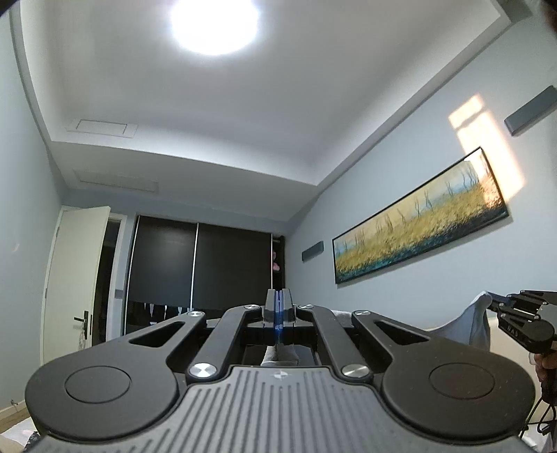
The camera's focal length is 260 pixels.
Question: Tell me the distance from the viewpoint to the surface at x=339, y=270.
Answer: approx. 214.3 centimetres

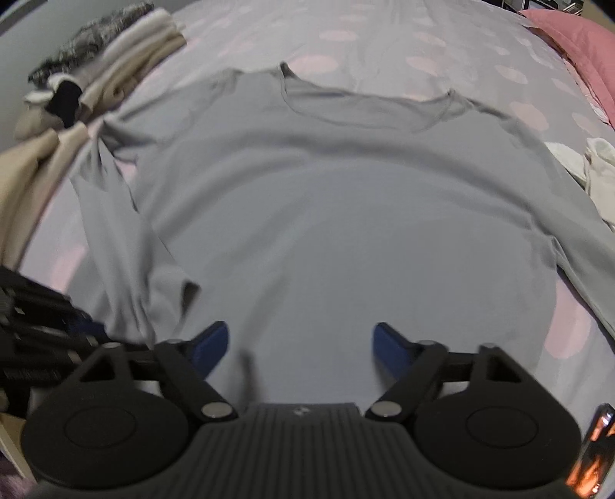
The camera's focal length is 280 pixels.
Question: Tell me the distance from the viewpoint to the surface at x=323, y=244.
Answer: approx. 20.5 centimetres

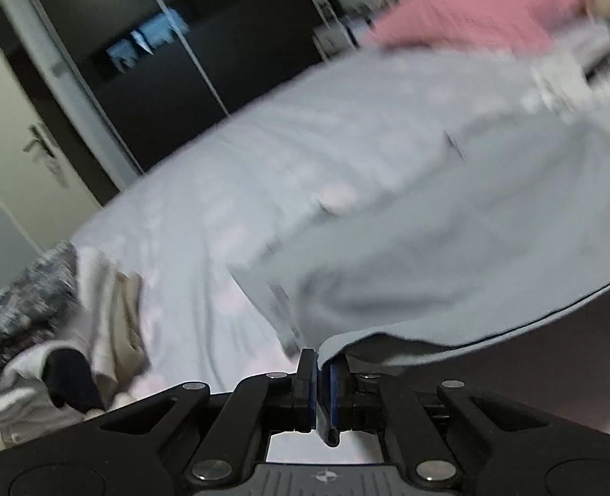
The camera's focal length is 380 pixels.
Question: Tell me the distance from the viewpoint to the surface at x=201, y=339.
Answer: approx. 42.8 centimetres

